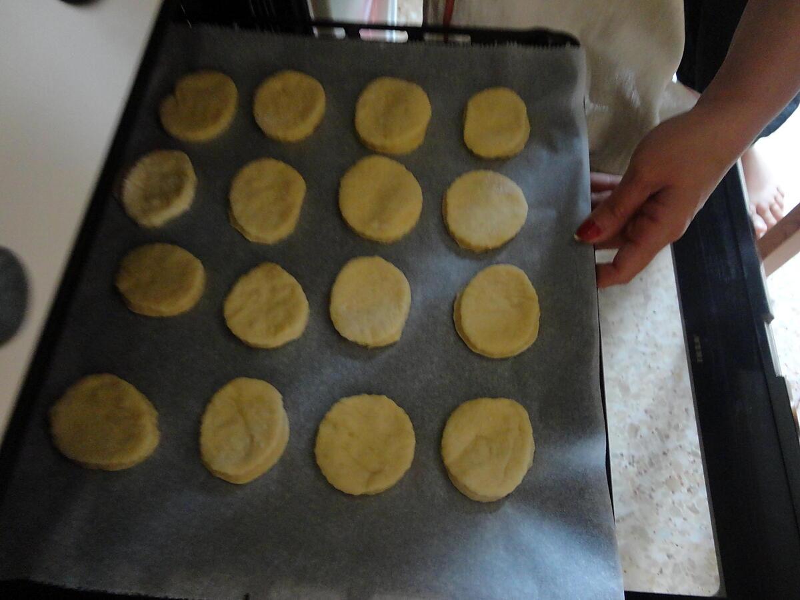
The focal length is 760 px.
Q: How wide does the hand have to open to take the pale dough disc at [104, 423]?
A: Something like 7.0 cm.
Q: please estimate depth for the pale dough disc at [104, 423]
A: It's 47.7 cm away.
